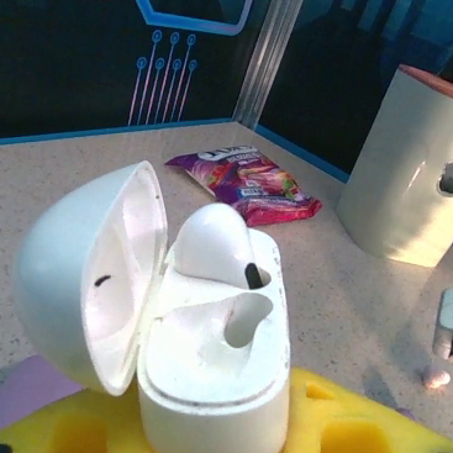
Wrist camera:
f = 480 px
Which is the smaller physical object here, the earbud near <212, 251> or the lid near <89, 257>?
the earbud
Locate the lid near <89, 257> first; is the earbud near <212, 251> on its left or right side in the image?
right
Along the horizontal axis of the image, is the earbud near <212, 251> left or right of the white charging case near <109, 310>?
right
